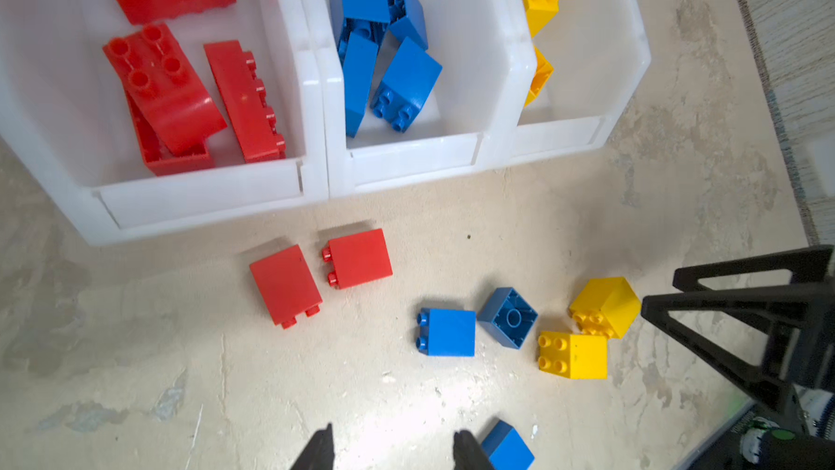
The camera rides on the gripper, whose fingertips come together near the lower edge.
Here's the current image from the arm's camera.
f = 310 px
**Distance the end effector must still advance to draw level with the yellow brick near (574, 354), in inches? Say it as you would aloud.**
Five inches.

**Left or right: which way must the jaws travel to line up with the yellow brick near (574, 354)?**
Right.

**my fingertips and the small yellow lego near (605, 309), less than 7 inches apart?**
No.

**if the hand moves 3 inches straight ahead, does it still fall short of the blue brick near (505, 317)**
Yes.

